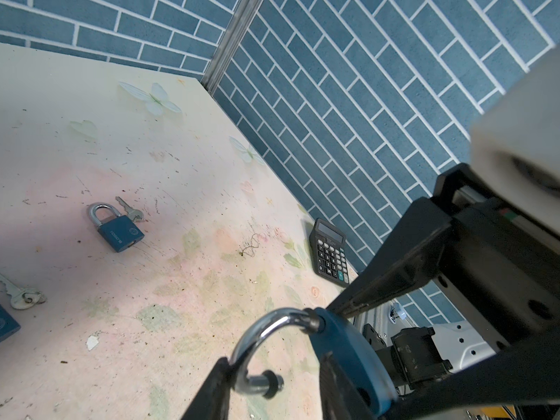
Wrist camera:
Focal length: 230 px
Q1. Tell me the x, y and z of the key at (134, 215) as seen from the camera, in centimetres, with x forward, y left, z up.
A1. [32.8, 19.4, 1.9]

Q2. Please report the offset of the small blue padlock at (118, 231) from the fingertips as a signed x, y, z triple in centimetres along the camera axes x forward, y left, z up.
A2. [19.5, 19.0, 4.9]

